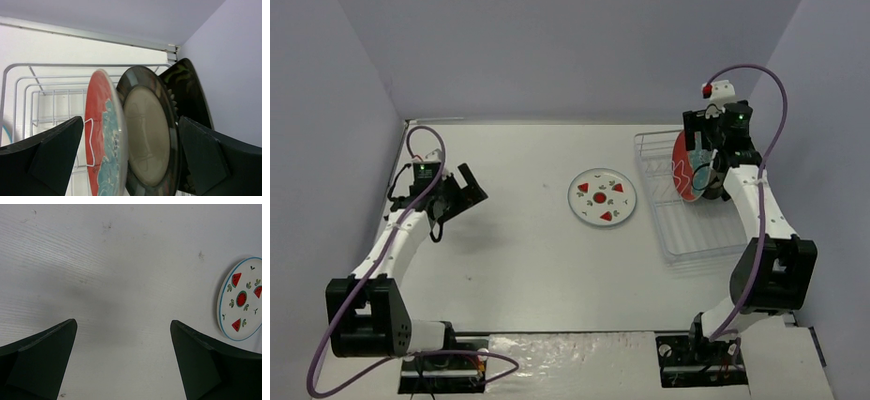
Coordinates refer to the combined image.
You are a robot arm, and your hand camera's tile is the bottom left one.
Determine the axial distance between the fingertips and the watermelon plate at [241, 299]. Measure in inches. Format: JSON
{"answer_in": 6.9}
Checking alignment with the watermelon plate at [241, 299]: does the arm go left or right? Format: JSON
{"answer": "right"}
